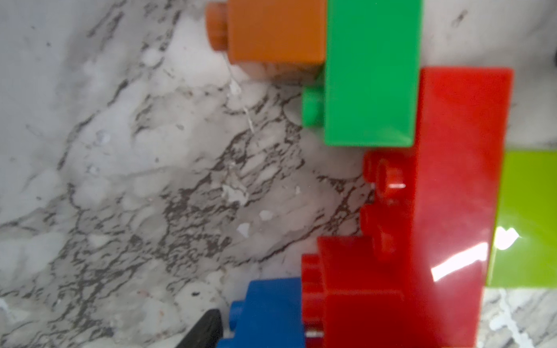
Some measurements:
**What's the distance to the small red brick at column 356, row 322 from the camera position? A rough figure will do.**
62 millimeters

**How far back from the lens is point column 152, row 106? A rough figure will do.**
89 millimeters

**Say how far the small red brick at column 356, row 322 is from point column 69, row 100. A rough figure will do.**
104 millimeters

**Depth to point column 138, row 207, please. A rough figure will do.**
96 millimeters

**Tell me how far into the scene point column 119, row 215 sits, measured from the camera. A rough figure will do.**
97 millimeters

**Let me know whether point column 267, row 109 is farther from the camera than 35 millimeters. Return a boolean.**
true

